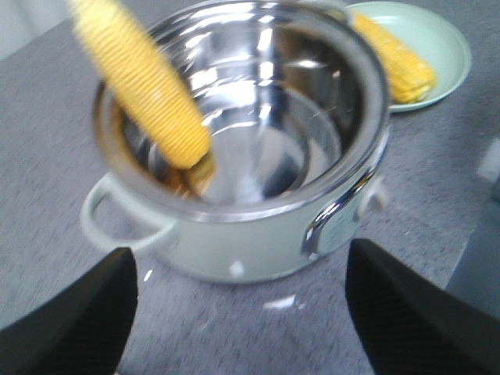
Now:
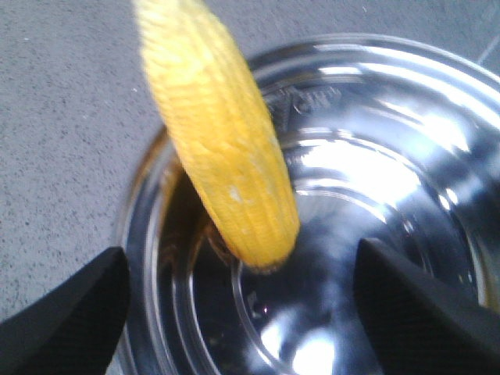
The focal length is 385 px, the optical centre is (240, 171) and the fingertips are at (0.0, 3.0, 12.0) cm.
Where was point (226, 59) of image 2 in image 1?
[122, 9]
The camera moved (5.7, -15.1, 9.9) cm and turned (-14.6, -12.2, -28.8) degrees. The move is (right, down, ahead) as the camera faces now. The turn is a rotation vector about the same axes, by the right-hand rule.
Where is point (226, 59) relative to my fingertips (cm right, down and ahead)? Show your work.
Same point in image 1: (122, 9)
Lens distortion: small
With the camera's turn undone = (122, 9) rotated by (14.6, 12.2, 28.8) degrees = (324, -139)
Shift in y = -139 − 59 = -198 px
Pixels from centre = -139 − 171 = -310 px
Depth = (focal length × move down − pixels from centre × move ahead) / shift = (385 × (-15.1) − (-310) × 9.9) / (-198) = (-5813.5 − (-3069)) / (-198) = -2744.5 / (-198) = 13.9 cm
Right of the camera = (x − centre x) × depth / focal length = (226 − 240) × 13.9 / 385 = -0.5 cm
Down from the camera = (y − centre y) × depth / focal length = (59 − 171) × 13.9 / 385 = -4.0 cm
From the fingertips = (right, down, depth) − fingertips = (-0.5, -4.0, 13.9) − (0.0, 3.0, 12.0) = (-0.5, -7.0, 1.9) cm
Between the fingers? no
